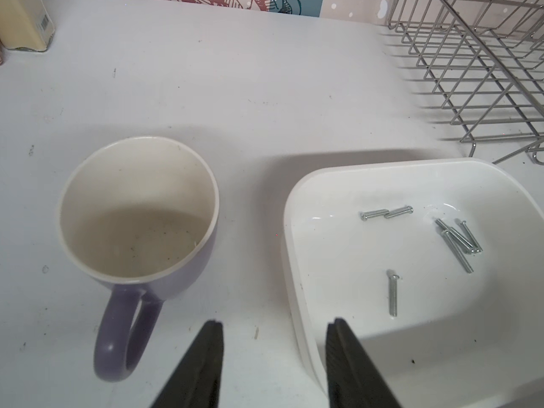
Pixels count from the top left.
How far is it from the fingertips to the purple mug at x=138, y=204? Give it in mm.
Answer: 162 millimetres
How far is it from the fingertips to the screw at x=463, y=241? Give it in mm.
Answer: 285 millimetres
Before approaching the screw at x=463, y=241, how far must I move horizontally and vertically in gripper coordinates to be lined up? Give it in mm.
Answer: right by 197 millimetres, down by 112 millimetres
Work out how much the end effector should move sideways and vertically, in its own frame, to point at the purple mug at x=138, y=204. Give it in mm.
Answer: left by 104 millimetres, down by 33 millimetres
